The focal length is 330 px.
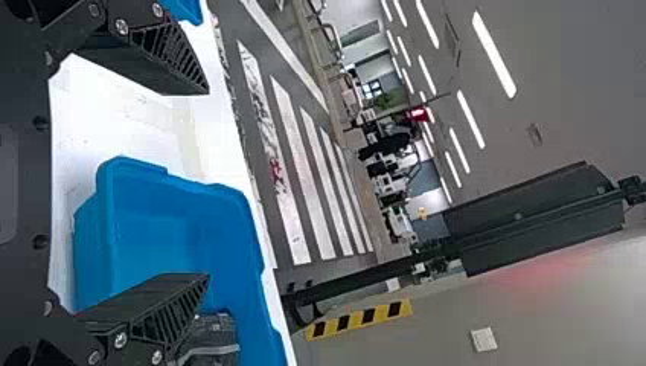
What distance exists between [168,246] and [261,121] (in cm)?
277.6

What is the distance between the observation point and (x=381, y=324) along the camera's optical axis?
7.426 feet

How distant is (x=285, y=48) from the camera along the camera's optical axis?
5198 millimetres

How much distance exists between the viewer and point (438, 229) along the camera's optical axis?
7.180 metres

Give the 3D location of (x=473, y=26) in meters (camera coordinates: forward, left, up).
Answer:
(4.626, -2.040, 2.182)

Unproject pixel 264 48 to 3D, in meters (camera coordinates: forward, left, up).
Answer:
(4.062, 0.786, 1.644)

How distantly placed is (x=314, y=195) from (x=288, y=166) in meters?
0.647

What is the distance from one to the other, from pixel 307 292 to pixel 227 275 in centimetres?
131.1

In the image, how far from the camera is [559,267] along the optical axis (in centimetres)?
200.9

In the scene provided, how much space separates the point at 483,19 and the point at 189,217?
483.8 cm

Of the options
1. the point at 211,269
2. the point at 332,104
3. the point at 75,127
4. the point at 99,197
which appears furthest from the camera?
the point at 332,104

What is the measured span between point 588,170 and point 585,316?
1.001 metres

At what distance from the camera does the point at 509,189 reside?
161.4 cm

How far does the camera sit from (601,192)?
143.8 centimetres

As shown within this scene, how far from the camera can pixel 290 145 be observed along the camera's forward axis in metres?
3.640

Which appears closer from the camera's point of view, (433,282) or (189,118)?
(189,118)

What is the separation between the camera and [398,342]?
7.249 ft

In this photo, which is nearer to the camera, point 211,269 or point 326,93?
point 211,269

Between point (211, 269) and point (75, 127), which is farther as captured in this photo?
point (211, 269)

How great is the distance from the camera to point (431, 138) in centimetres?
728.3

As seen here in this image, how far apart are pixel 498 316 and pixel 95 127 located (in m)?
2.341

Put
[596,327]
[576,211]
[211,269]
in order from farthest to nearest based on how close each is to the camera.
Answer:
[596,327] → [576,211] → [211,269]

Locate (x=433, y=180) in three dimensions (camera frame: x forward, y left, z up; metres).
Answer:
(7.263, -2.311, 0.018)
